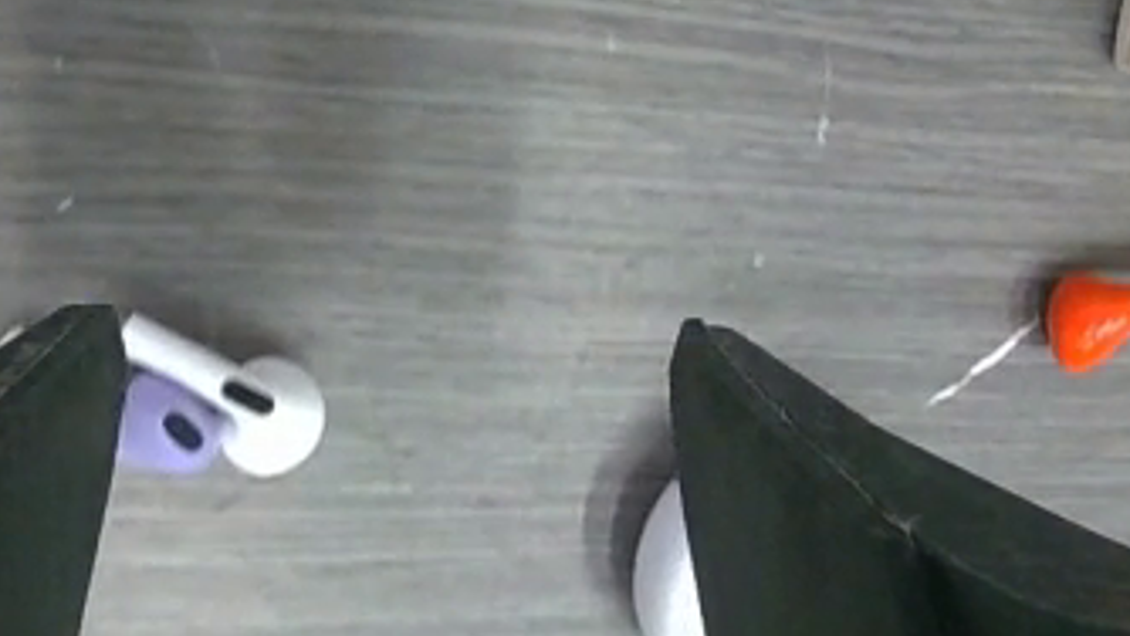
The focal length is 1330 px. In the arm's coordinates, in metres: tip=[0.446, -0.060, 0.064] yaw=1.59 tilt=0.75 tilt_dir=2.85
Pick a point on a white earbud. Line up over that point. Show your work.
White earbud: at (268, 404)
Going straight down, the gripper lands at: (309, 252)
Offset right in the image: about -0.007 m
Offset up in the image: about -0.019 m
Image right, in the arm's axes = (cos(yaw), sin(yaw)) = (cos(1.59), sin(1.59)) = (-0.019, 1.000)
Image up, in the arm's axes = (-sin(yaw), cos(yaw)) = (-1.000, -0.019)
Move = offset right * image right + offset up * image up = -0.007 * (-0.019, 1.000) + (-0.019) * (-1.000, -0.019) = (0.019, -0.007) m
Goal = tip + move = (0.446, -0.060) + (0.019, -0.007) = (0.465, -0.067) m
Distance to move = sqrt(0.019^2 + (-0.007)^2) = 0.02025 m
Already lined up (within 0.02 m)? 0.02025 >= 0.02, so no
